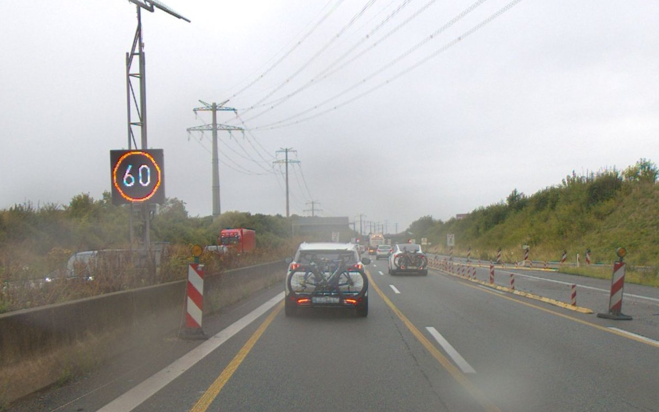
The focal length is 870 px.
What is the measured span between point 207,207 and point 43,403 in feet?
20.9

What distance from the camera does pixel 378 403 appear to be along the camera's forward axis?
334 inches

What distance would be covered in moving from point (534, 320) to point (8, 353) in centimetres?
1212

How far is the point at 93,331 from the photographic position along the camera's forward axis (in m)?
10.9

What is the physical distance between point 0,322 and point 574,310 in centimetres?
1603

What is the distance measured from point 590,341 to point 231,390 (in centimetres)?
714

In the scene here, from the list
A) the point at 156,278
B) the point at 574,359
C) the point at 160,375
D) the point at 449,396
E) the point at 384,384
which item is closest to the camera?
the point at 449,396

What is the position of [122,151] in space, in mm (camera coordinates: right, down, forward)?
(-4389, -1103, 18585)

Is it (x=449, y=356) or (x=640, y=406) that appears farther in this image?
(x=449, y=356)

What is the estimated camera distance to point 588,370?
10.7 m

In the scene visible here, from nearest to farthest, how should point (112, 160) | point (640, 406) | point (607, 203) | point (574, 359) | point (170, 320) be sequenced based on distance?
point (640, 406) → point (574, 359) → point (170, 320) → point (112, 160) → point (607, 203)

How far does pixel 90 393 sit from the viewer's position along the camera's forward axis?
352 inches

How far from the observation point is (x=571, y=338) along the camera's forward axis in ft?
47.4

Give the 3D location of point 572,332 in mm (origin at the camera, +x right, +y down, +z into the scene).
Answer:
(4382, 2167, 15489)

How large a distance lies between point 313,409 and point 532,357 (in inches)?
189

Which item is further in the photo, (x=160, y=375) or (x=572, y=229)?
(x=572, y=229)

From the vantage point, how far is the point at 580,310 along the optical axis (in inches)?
813

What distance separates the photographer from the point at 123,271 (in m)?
16.1

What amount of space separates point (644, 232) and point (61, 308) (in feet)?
204

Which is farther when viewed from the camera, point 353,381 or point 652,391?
point 353,381

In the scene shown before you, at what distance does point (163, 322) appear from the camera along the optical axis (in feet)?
47.8

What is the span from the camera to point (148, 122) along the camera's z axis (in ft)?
62.2

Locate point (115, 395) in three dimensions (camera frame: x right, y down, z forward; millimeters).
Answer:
(-2195, 1847, 8892)
